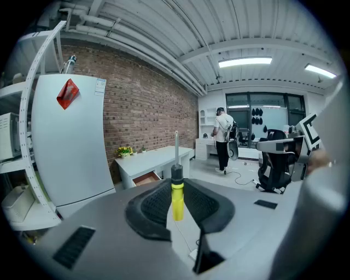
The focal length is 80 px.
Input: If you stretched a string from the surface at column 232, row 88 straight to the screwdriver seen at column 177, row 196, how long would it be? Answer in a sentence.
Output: From the surface at column 232, row 88 to the screwdriver seen at column 177, row 196 it is 3.68 metres.
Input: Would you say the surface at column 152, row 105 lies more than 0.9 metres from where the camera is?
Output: Yes.
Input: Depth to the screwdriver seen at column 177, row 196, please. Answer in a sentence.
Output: By my estimate, the screwdriver seen at column 177, row 196 is 0.10 metres from the camera.
